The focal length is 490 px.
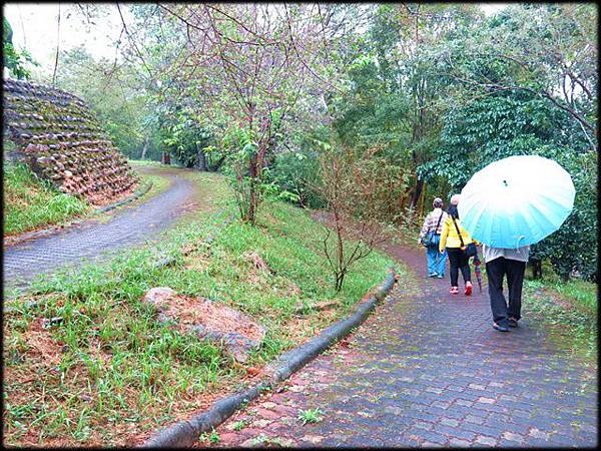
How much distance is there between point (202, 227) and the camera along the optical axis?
30.3 feet

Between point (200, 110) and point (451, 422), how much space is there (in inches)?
355

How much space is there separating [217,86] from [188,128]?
7.07 m

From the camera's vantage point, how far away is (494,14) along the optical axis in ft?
45.8

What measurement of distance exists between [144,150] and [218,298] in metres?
36.6

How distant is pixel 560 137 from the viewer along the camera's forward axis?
13438mm

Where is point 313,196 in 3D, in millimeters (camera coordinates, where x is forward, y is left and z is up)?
(17562, -445, 1015)

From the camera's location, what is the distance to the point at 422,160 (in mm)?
19922

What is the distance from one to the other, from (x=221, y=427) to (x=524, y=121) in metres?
12.8

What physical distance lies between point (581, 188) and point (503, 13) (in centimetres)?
742

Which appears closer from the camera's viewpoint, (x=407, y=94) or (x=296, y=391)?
(x=296, y=391)

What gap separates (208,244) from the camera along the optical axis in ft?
25.3

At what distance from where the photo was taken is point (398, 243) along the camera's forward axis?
1727 cm

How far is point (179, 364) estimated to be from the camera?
426cm

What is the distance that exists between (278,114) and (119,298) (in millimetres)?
5647

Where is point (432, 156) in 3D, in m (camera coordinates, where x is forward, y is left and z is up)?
(19.58, -5.22, 2.72)

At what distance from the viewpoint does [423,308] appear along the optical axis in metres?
7.75

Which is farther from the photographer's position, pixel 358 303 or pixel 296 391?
pixel 358 303

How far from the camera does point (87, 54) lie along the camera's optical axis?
28.5 m

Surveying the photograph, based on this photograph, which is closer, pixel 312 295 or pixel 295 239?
pixel 312 295

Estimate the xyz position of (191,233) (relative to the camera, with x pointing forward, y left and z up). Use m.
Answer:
(8.41, 1.85, -0.13)

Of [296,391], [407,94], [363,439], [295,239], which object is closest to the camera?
[363,439]

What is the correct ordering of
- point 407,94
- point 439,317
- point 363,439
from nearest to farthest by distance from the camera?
point 363,439
point 439,317
point 407,94
